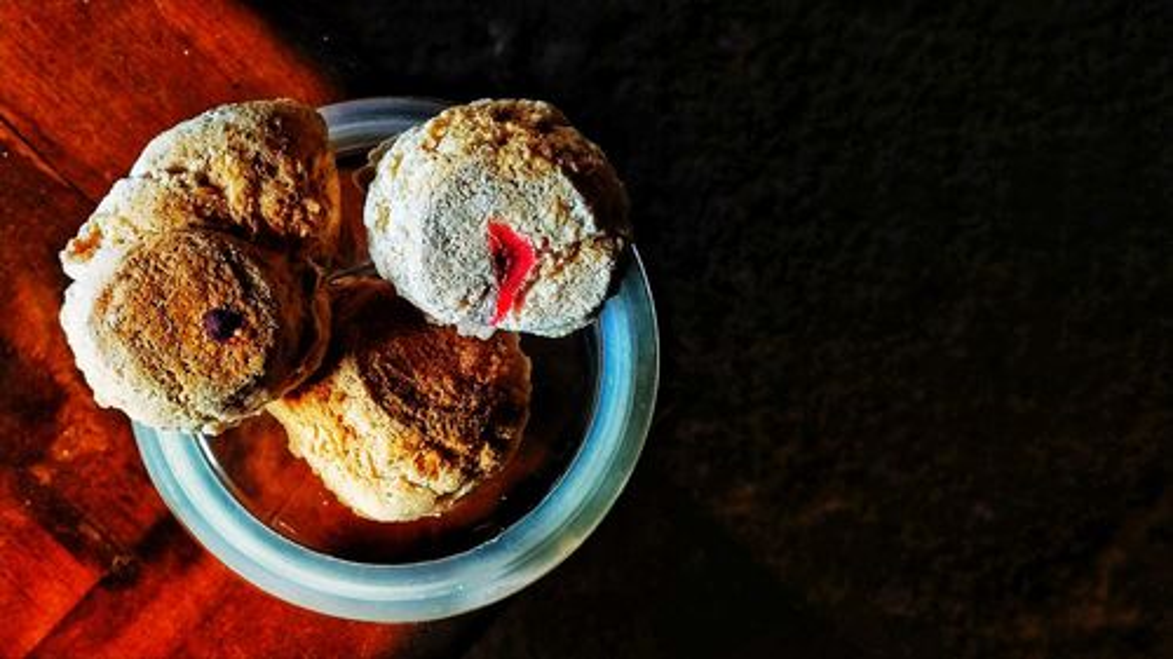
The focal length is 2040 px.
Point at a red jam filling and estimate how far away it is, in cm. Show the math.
Location: (510, 266)
Edge pixels: (507, 226), (507, 313)
Apparent span = 313 - 226 = 87 px
Actual span ~ 2.2 cm
Depth = focal length * actual span / apparent span = 2040 * 2.2 / 87 = 51.6 cm
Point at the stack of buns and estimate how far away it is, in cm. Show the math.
Location: (320, 336)
Edge pixels: (62, 308), (615, 270)
Apparent span = sqrt((615 - 62)**2 + (308 - 270)**2) = 554 px
Actual span ~ 13.9 cm
Depth = focal length * actual span / apparent span = 2040 * 13.9 / 554 = 51.2 cm
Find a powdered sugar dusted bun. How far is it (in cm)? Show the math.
Location: (226, 184)
Edge pixels: (62, 252), (331, 162)
Apparent span = sqrt((331 - 62)**2 + (252 - 162)**2) = 284 px
Actual span ~ 7.2 cm
Depth = focal length * actual span / apparent span = 2040 * 7.2 / 284 = 51.7 cm
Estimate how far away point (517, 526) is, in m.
0.602
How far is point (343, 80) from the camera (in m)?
0.660
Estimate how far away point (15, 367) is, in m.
0.639
